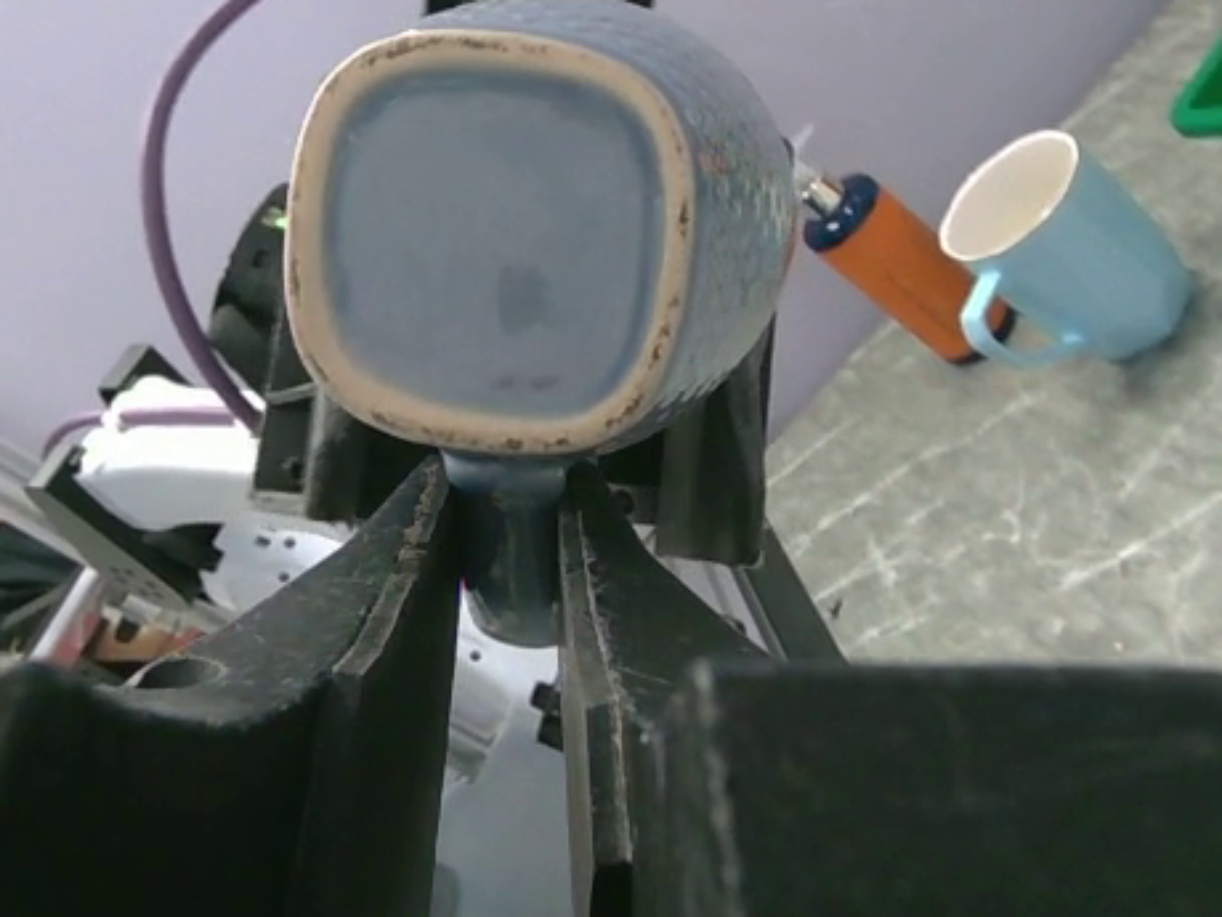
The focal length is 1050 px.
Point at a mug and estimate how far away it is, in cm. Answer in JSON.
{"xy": [1053, 237], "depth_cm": 50.3}
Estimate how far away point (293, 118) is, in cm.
73.1
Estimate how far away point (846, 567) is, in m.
0.651
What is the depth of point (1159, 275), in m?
0.522
